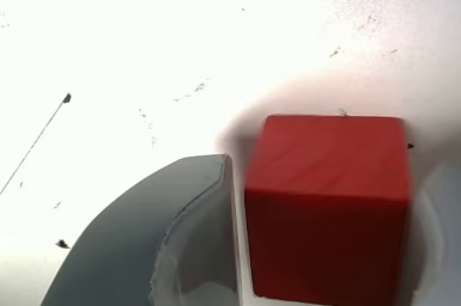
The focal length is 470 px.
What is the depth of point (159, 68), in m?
0.145
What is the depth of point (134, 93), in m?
0.152
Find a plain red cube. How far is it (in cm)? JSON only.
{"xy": [327, 193], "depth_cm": 10.9}
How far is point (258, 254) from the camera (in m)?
0.122
